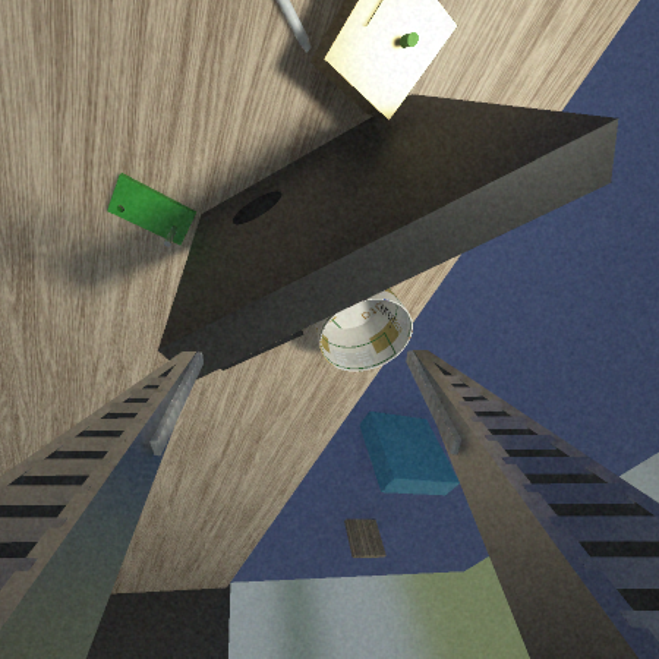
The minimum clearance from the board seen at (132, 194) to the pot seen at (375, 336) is 15.7 centimetres.
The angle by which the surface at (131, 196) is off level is 0 deg.
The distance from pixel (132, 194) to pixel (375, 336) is 30.5 centimetres.
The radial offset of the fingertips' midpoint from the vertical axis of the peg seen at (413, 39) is 12.9 centimetres.
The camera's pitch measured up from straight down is 42 deg.
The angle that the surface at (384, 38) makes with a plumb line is 90 deg.
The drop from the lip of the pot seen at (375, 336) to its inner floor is 6.8 centimetres.
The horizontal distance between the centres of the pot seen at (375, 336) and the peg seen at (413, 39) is 24.8 centimetres.
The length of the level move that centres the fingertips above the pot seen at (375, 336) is 18.8 centimetres.
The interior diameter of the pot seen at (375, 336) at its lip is 10.0 centimetres.
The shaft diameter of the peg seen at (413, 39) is 0.7 centimetres.
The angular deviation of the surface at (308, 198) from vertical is 0 deg.
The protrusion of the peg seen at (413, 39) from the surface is 1.3 centimetres.
